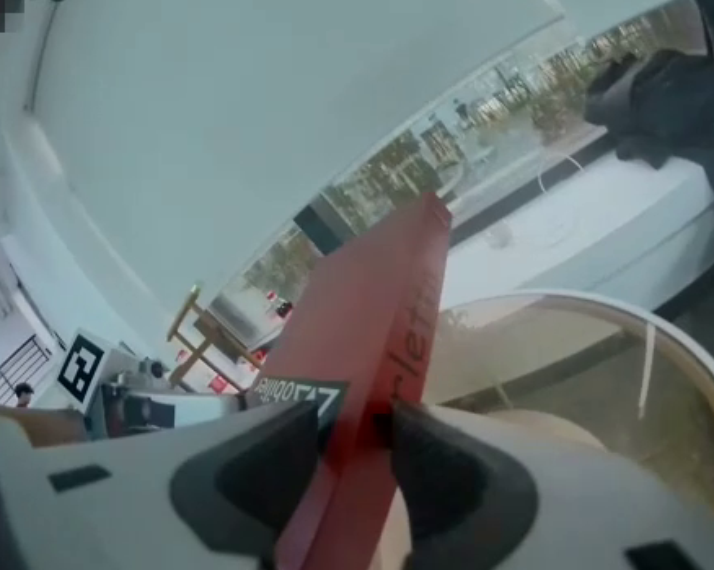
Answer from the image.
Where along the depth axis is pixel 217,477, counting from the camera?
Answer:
About 51 millimetres.
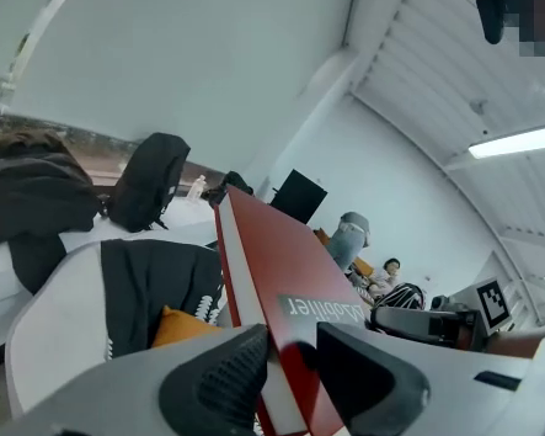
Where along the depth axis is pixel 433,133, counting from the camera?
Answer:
About 2131 millimetres.
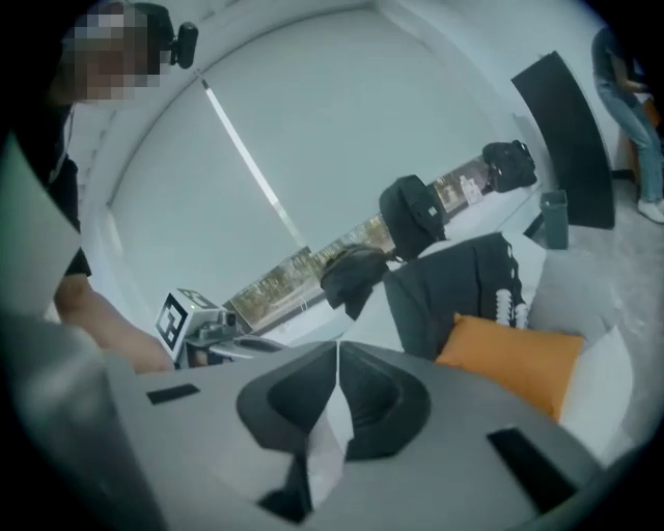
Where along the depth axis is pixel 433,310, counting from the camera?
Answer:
About 468 millimetres.
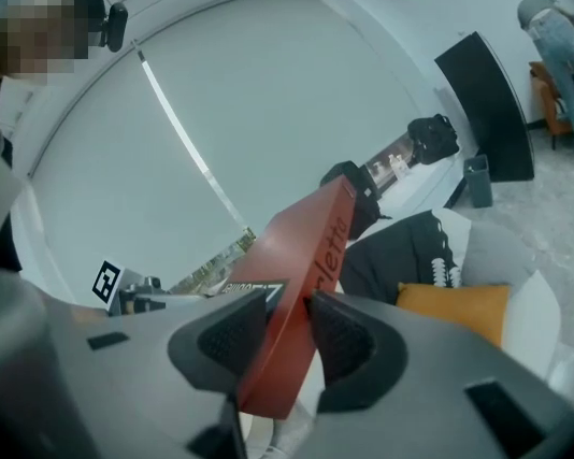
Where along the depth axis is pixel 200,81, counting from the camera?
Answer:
About 713 millimetres.
